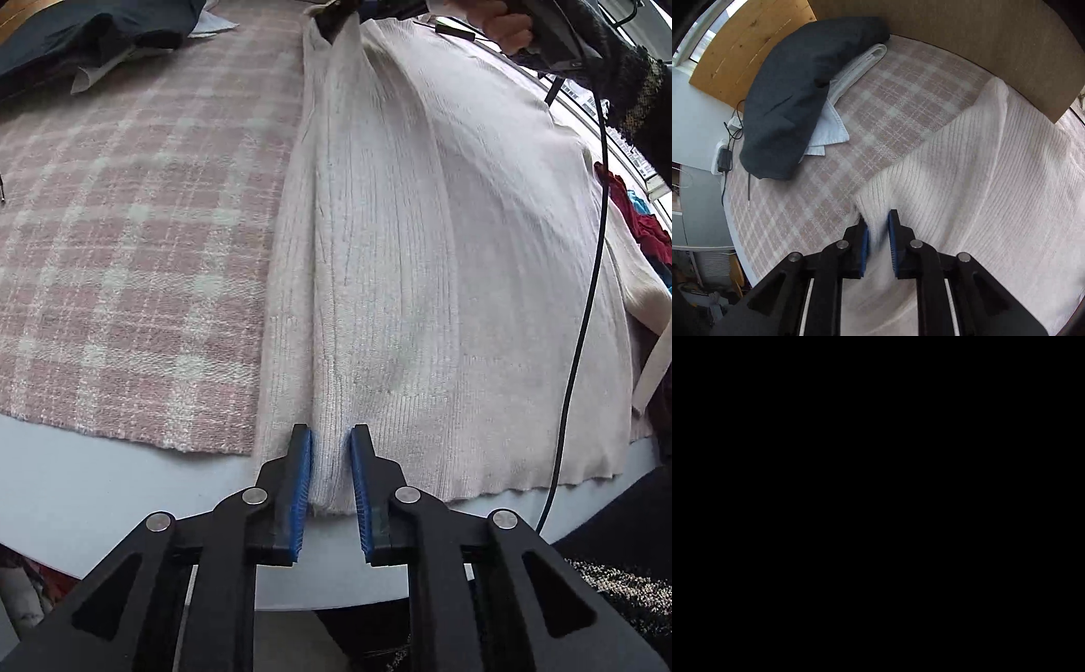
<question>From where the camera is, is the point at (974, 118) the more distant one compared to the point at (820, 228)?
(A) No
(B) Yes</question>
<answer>A</answer>
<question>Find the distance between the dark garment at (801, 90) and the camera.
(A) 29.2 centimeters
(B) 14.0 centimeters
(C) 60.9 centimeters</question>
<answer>B</answer>
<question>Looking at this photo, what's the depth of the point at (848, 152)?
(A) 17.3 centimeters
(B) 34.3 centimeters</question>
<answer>A</answer>
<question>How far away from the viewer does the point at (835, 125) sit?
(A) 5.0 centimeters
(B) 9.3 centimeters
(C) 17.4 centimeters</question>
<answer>C</answer>
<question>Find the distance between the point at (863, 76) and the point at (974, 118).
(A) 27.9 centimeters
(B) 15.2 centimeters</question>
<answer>B</answer>
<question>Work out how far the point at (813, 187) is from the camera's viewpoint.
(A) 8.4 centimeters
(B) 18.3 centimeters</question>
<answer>B</answer>
